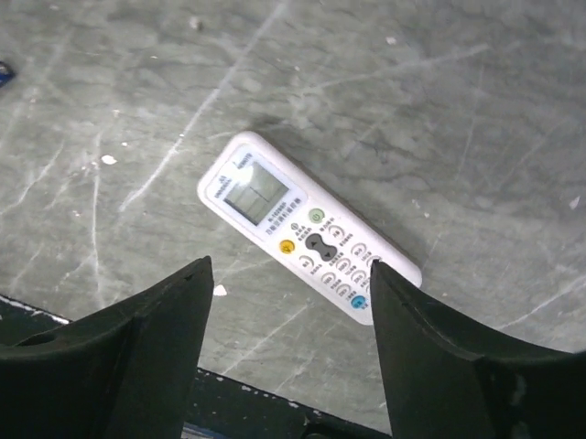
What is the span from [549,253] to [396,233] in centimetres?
9.0

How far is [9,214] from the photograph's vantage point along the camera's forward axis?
0.263m

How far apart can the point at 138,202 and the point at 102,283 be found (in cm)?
7.2

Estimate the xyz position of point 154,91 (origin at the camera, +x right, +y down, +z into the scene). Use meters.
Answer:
(-0.075, -0.070, 0.218)

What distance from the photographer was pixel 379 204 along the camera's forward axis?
0.227m

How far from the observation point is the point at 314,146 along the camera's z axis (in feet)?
0.718

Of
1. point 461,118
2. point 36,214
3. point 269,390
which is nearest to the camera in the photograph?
point 461,118

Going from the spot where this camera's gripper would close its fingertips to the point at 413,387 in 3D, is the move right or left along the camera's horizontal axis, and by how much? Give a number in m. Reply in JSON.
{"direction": "right", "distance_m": 0.028}

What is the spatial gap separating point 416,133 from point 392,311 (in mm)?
129

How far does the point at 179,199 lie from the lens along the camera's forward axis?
0.243 m

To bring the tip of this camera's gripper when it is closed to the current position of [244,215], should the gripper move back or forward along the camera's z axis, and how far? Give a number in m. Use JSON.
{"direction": "forward", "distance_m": 0.067}

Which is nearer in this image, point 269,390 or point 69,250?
point 69,250

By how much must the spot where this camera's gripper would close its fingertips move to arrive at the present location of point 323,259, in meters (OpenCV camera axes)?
(0.018, 0.004, 0.069)

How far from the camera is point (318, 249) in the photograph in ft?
0.711

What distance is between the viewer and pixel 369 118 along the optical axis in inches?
8.22

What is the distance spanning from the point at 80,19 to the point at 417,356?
22.8cm

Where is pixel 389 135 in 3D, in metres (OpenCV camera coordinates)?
(0.052, -0.045, 0.211)

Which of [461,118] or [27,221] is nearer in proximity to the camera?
[461,118]

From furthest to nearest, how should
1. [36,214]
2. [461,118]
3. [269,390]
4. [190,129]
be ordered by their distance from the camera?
[269,390]
[36,214]
[190,129]
[461,118]

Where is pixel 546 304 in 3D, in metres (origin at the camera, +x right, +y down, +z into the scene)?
(0.157, 0.052, 0.240)

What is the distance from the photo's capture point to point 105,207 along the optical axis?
251mm

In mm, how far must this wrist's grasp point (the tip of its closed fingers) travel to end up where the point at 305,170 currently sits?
88

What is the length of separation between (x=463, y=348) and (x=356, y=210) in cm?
16.6

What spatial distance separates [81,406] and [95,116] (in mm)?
202

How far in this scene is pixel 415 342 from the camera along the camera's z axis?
0.087 meters

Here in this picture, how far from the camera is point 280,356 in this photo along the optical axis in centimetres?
28.3

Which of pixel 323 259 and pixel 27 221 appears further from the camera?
pixel 27 221
